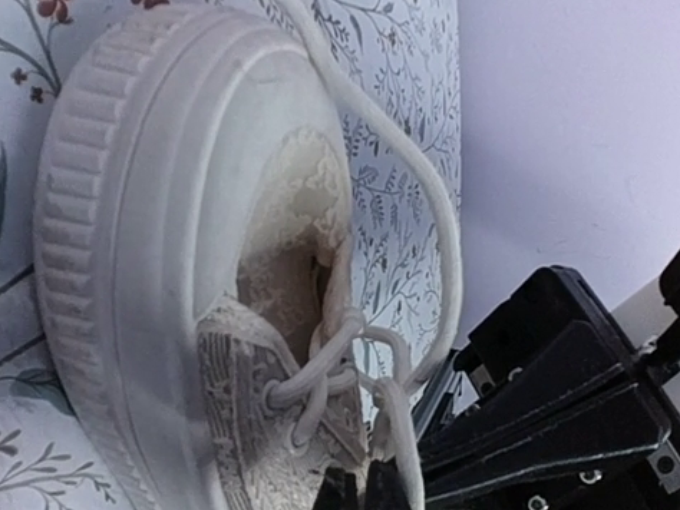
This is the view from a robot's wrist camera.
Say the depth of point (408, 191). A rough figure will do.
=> 39 cm.
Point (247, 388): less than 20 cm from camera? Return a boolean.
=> True
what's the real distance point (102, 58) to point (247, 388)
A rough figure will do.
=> 8 cm.
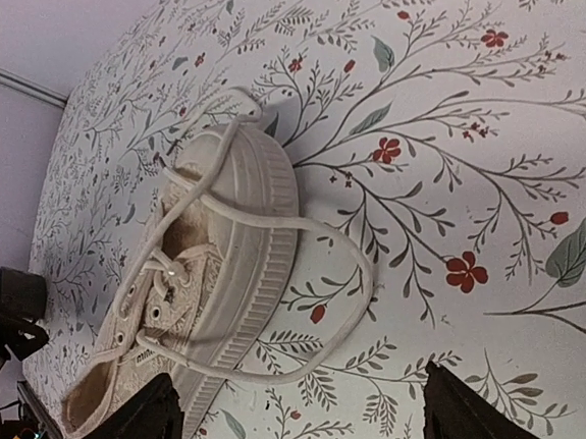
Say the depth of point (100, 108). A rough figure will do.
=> 50 cm.
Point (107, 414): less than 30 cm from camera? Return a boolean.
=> True
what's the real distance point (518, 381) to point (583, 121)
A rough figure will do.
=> 12 cm.
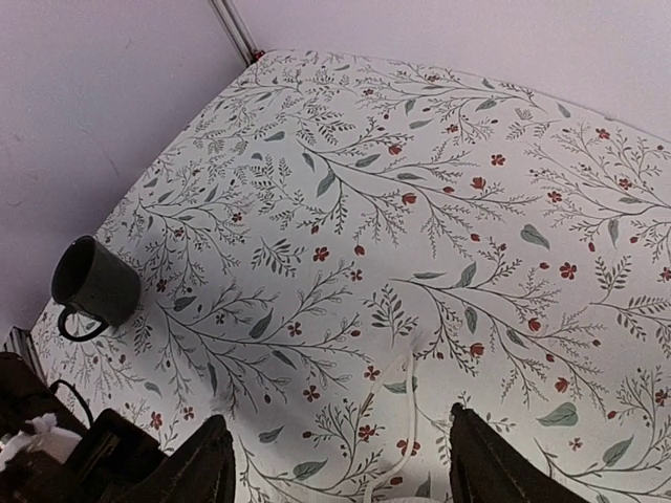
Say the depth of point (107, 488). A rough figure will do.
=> 12 cm.
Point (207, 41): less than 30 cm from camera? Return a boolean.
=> False
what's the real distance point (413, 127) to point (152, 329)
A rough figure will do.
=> 39 cm.
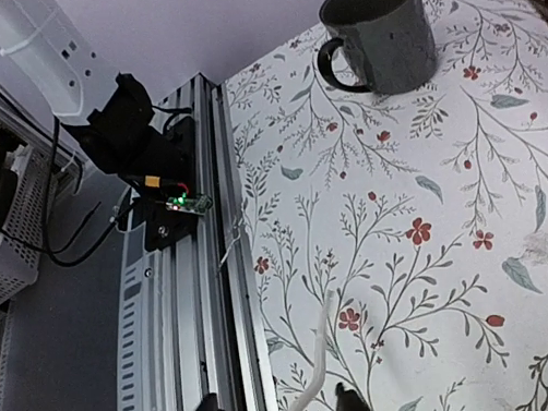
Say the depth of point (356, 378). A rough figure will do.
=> 21 cm.
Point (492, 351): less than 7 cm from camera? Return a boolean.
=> False
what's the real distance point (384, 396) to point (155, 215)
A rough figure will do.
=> 31 cm.
